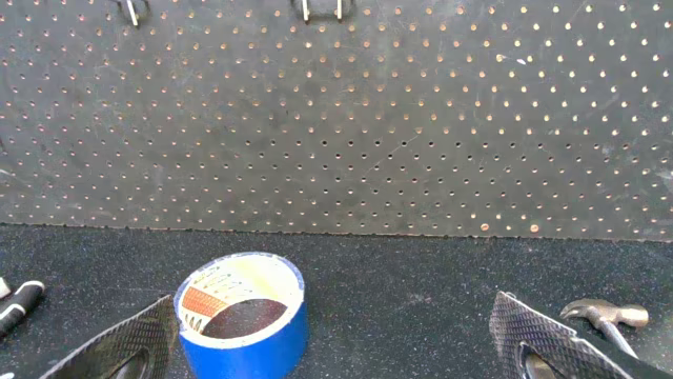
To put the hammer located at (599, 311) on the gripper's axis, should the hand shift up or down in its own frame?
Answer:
down
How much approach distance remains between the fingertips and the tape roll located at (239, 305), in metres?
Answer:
roughly 0.140 metres
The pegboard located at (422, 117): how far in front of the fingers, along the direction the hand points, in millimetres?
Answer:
roughly 245 millimetres
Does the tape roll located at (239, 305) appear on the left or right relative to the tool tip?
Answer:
left
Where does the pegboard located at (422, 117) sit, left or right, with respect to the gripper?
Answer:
right
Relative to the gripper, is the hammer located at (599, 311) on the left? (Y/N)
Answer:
N
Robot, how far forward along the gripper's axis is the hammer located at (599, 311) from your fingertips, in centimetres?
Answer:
roughly 12.2 centimetres
